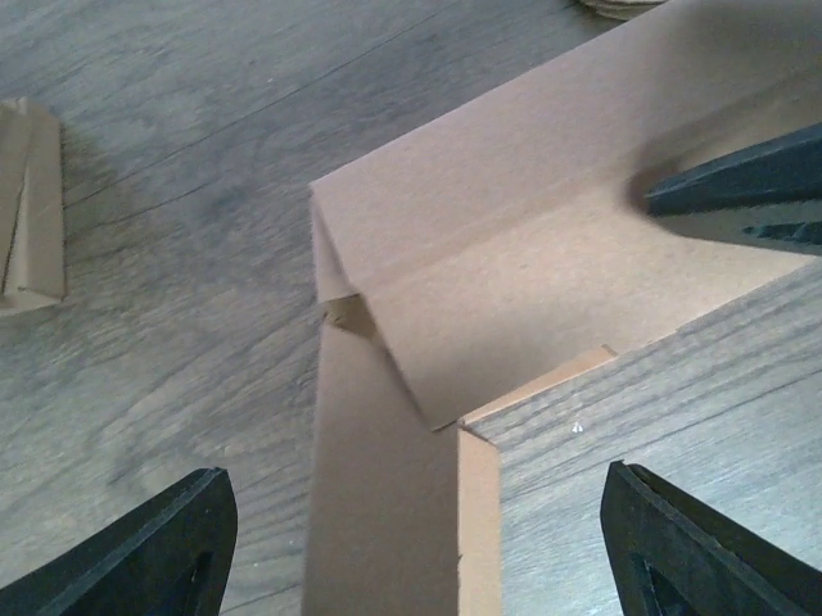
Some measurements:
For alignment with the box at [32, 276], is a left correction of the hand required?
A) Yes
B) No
A
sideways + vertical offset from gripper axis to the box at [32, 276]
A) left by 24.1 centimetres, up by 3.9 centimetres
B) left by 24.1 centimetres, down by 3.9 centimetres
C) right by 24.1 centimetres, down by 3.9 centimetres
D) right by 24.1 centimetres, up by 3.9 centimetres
B
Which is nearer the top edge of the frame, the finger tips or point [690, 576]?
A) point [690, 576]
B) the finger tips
B
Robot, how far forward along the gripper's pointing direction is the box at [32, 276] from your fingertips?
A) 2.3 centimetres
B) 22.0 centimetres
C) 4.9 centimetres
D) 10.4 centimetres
B
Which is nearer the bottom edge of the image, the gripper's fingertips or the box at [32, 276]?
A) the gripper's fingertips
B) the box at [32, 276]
A
